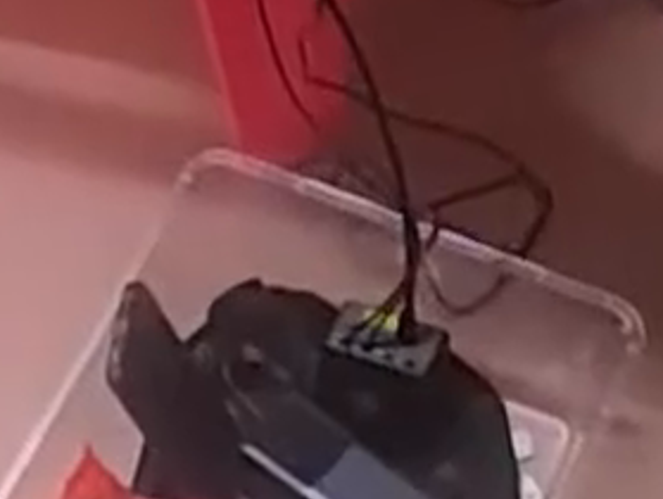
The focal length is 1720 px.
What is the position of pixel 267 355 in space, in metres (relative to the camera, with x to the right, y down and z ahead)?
(-0.042, 0.070, 1.146)

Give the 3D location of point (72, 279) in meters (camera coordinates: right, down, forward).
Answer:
(-0.209, 0.024, 1.409)

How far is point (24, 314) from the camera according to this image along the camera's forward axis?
149.5 cm

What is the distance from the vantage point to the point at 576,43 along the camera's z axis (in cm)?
113.1

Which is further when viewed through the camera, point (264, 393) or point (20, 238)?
point (20, 238)

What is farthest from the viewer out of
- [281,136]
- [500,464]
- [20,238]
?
[20,238]

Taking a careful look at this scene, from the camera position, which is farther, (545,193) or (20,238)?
(20,238)

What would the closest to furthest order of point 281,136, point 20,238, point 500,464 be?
1. point 500,464
2. point 281,136
3. point 20,238

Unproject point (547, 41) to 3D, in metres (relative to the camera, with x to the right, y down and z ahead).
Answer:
(0.141, -0.136, 1.112)

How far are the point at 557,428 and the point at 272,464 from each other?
198 millimetres

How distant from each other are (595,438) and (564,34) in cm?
26.7

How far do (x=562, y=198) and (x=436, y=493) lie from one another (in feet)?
0.836

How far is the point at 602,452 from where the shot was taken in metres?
1.119

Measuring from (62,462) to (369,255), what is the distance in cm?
25.1

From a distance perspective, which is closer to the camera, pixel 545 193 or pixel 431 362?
pixel 431 362

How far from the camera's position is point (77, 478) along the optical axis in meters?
1.048

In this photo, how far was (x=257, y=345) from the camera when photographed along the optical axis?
3.770 ft

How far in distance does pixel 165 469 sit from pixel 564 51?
1.233 feet

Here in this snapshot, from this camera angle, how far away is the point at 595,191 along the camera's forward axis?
48.20 inches

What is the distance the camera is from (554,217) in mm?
1245

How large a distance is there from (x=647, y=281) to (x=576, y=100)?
0.553 ft

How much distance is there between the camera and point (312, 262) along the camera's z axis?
1.157 metres

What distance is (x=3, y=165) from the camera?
1376 millimetres
